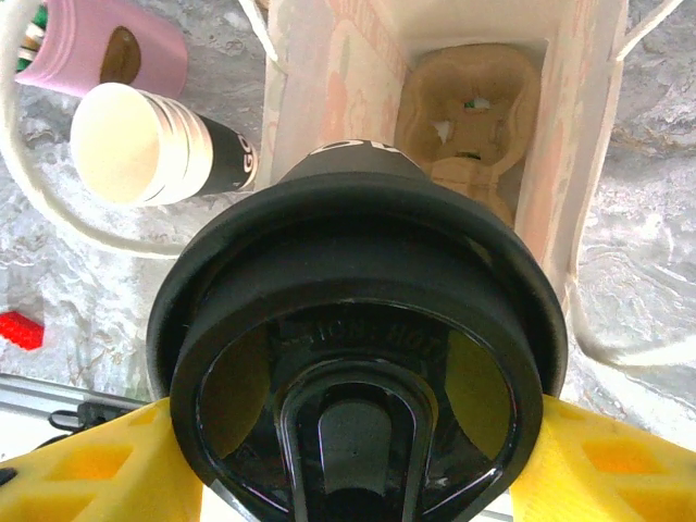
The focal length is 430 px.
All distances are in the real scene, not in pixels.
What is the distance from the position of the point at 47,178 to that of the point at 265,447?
2.043ft

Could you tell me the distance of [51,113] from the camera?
538 millimetres

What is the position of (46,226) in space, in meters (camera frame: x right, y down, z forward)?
(-0.410, -0.047, 0.569)

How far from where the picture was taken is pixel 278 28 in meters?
0.163

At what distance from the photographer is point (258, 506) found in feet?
0.300

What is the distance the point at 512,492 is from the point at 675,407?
36.9 cm

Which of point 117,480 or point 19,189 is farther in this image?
point 19,189

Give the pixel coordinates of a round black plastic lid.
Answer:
(359,283)

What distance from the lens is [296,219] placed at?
0.259ft

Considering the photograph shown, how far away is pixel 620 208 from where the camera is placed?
351 mm

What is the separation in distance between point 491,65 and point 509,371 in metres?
0.321

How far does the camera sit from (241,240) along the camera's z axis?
8.1 cm

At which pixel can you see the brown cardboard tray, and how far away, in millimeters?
(468, 110), 368 millimeters

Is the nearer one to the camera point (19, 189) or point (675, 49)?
point (675, 49)

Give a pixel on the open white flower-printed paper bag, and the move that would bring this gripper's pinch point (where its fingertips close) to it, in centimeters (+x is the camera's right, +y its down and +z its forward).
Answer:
[314, 66], offset (-1.7, -12.5, 10.1)

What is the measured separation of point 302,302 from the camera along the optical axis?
69 mm

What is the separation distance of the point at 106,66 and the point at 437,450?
1.421ft

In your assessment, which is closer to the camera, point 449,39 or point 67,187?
point 449,39

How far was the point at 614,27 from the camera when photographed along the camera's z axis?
0.127m

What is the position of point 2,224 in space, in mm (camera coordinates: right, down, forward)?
(-492, -52, 596)
